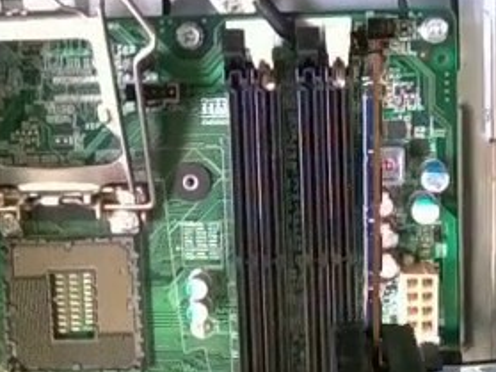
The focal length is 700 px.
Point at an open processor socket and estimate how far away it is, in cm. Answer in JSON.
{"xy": [73, 307], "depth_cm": 21.5}
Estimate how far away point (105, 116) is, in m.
0.197
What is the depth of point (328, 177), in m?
0.206
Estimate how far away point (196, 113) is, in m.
0.211
